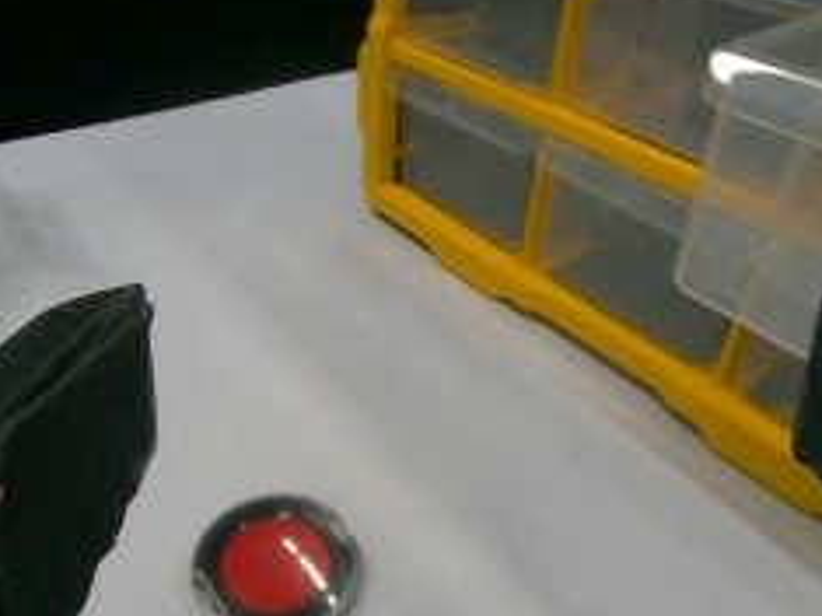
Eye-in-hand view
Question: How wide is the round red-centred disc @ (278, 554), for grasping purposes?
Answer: 0.040 meters

